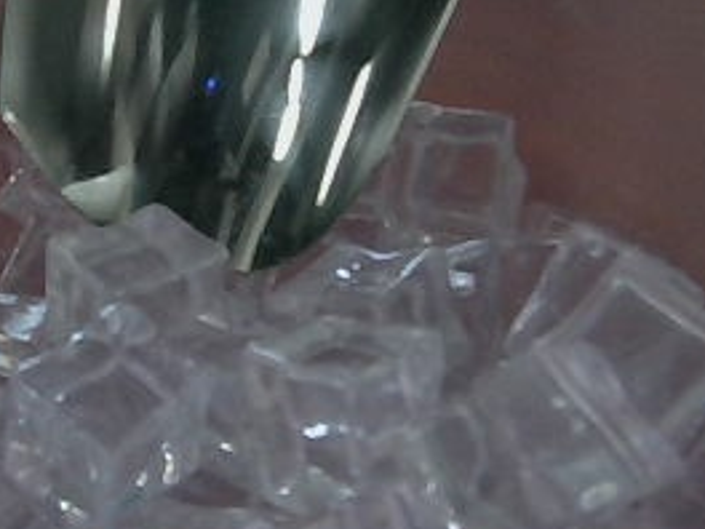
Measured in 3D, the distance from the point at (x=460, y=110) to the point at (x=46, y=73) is three inches.
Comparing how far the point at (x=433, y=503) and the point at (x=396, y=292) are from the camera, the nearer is the point at (x=433, y=503).
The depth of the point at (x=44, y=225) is nine inches.
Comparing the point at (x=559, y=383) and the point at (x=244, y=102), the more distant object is the point at (x=244, y=102).
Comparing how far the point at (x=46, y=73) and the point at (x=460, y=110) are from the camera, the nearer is the point at (x=46, y=73).
